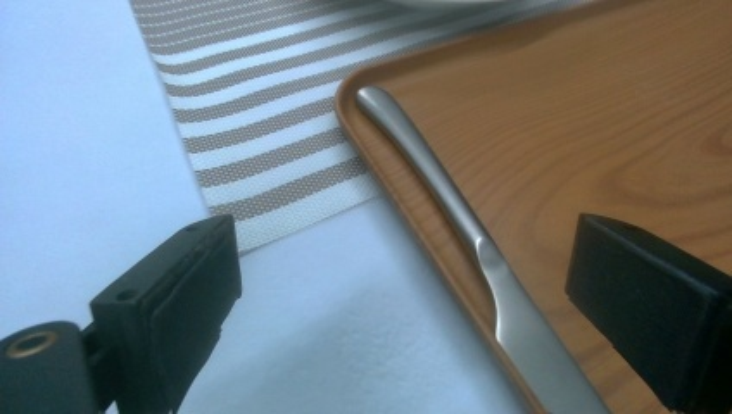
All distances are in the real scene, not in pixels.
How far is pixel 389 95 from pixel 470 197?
0.073 m

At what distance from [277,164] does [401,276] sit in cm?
8.0

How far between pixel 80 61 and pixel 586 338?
0.294 m

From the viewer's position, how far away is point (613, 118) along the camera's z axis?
20.2 cm

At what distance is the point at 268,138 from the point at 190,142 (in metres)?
0.038

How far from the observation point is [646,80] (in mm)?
222

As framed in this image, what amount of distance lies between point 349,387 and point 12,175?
17.8 cm

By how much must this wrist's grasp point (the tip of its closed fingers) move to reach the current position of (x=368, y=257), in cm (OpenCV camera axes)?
(-0.9, 1.3, 4.1)

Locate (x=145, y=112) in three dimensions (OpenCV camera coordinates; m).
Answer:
(-0.115, -0.049, 0.195)

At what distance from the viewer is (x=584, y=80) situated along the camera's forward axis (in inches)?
8.65

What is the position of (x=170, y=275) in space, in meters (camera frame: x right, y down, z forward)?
(-0.035, 0.012, 0.066)

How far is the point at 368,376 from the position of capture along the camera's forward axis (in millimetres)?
130

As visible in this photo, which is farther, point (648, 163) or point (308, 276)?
point (648, 163)

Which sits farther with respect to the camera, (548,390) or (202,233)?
(548,390)

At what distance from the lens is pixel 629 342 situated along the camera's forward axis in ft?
0.245

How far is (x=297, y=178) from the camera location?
0.175 metres

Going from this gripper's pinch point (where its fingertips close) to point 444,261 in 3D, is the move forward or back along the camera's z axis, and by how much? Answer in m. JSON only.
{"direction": "forward", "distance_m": 0.038}

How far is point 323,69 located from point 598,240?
0.595 ft

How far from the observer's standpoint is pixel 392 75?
0.689 ft

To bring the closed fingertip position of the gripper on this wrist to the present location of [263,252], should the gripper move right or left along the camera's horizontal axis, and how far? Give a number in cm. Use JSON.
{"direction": "left", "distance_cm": 5.2}

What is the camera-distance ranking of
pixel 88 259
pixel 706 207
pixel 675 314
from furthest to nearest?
pixel 706 207 > pixel 88 259 > pixel 675 314

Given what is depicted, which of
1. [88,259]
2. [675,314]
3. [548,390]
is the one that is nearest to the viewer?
[675,314]

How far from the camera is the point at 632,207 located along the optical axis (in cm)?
16.9

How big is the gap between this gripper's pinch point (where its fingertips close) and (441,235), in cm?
5.0

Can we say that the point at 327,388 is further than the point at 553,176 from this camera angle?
No

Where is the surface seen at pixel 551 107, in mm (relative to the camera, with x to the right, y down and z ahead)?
(102, -55, 205)

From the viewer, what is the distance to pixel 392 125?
7.42 inches
